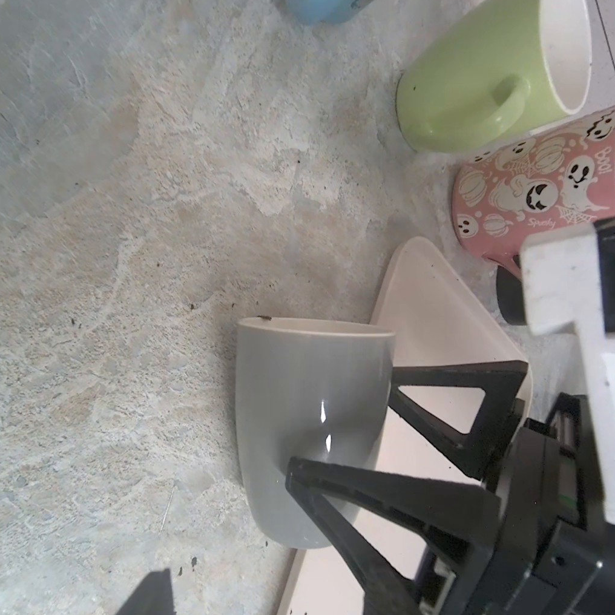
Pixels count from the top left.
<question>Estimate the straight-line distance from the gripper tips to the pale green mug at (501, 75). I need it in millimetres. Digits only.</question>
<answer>295</answer>
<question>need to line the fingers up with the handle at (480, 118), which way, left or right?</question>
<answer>right</answer>
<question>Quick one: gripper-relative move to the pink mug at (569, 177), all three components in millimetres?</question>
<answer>right: 218, up: 66, forward: 249</answer>
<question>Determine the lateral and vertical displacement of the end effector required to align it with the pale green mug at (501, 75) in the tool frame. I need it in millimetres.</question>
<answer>right: 144, up: 121</answer>
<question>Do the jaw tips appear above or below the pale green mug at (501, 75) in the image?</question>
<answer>below</answer>
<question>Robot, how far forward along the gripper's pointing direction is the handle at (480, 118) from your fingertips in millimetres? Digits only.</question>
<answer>219</answer>
